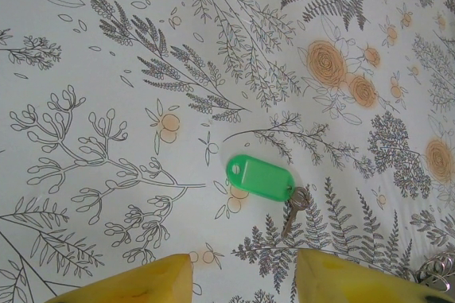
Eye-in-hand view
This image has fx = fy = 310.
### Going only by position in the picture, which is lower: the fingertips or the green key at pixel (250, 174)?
The fingertips.

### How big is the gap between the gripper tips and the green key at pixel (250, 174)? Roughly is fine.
Approximately 10 cm.

